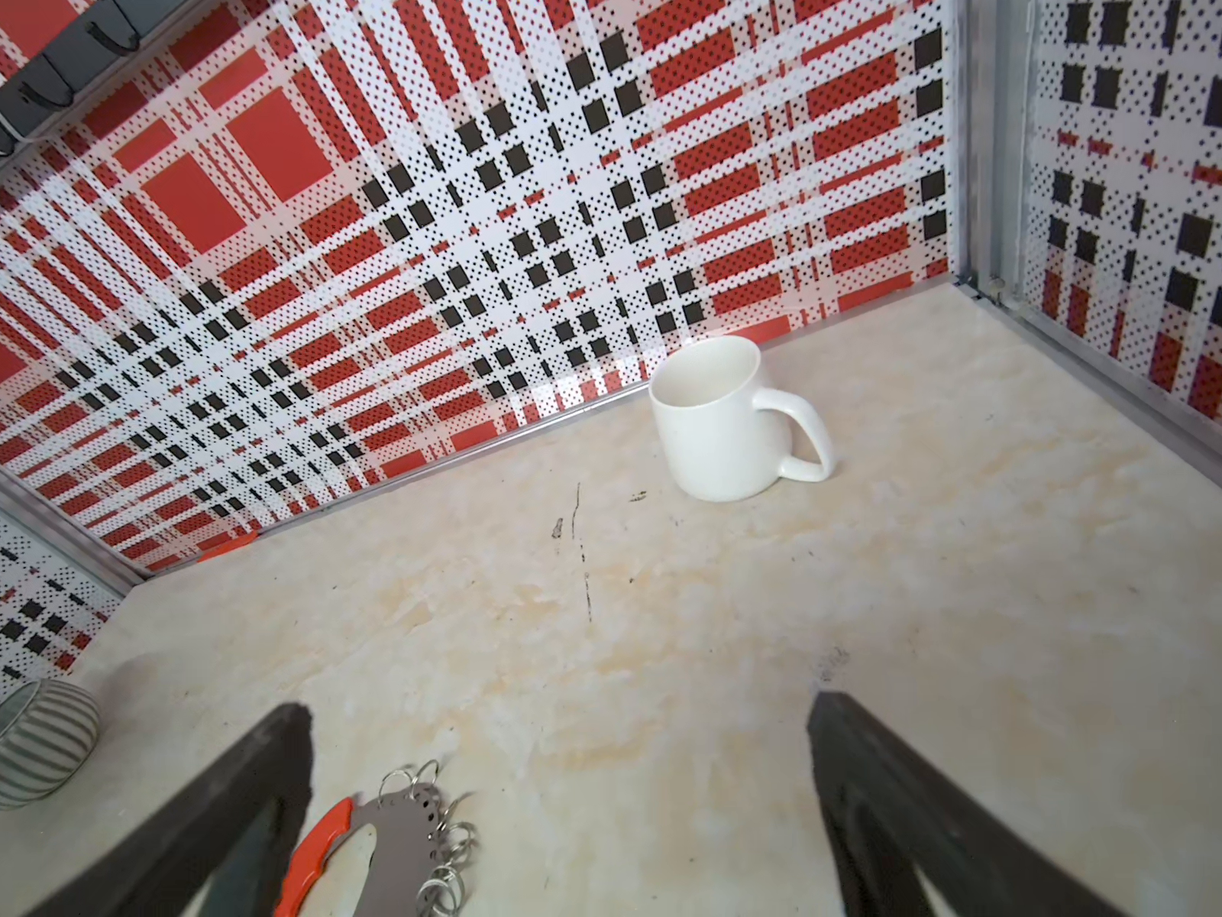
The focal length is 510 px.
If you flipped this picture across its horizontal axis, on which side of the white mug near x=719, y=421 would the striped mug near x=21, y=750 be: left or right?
left
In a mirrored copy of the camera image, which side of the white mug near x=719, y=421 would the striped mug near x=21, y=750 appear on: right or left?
right
